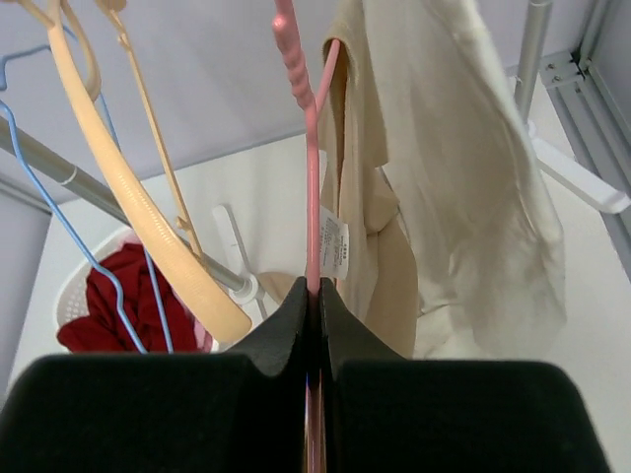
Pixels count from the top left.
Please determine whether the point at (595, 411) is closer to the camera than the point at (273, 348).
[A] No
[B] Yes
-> A
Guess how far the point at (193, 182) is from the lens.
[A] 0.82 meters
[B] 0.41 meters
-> A
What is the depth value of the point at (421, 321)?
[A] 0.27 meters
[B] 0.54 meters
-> B
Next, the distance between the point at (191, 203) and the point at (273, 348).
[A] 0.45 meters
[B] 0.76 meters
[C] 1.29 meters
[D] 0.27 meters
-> B
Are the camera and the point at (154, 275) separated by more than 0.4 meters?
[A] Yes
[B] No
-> A
